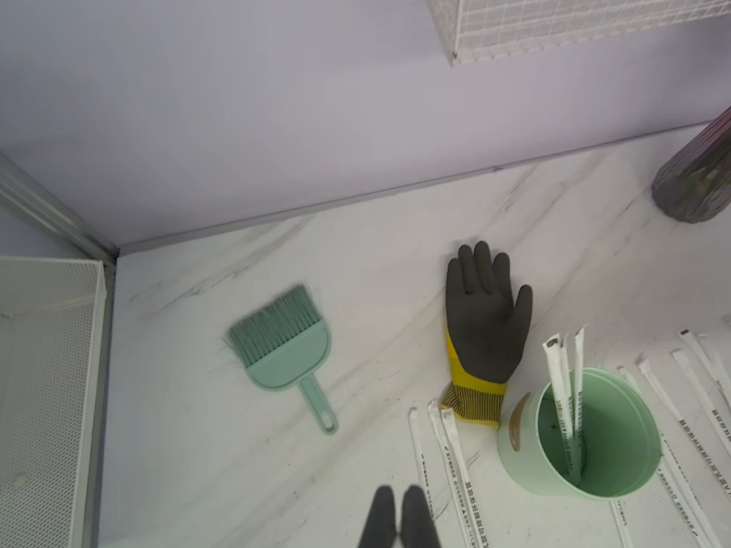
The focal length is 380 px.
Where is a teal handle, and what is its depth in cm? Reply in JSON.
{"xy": [316, 398], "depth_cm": 48.8}
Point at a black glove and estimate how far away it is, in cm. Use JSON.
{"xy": [487, 321], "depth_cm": 51.1}
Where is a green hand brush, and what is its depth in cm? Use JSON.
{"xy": [278, 339], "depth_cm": 51.3}
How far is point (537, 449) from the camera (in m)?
0.326
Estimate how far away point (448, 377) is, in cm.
49.9
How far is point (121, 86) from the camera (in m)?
0.406
